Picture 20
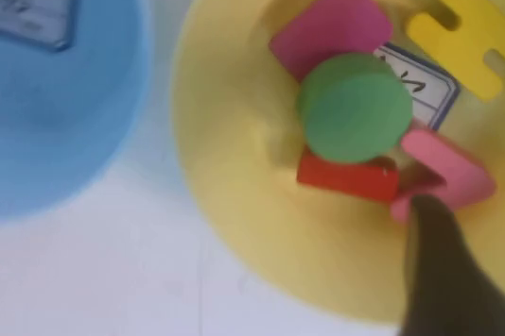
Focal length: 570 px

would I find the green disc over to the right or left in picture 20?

Right.

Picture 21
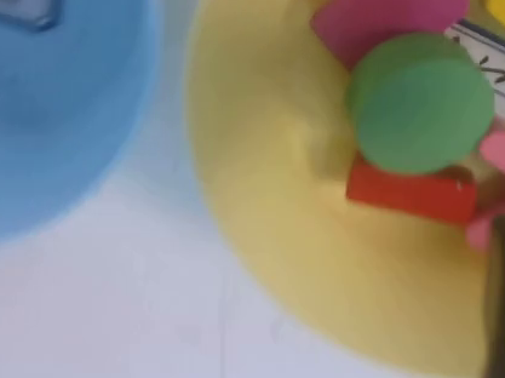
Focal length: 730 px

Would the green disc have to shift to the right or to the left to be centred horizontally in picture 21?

Left.

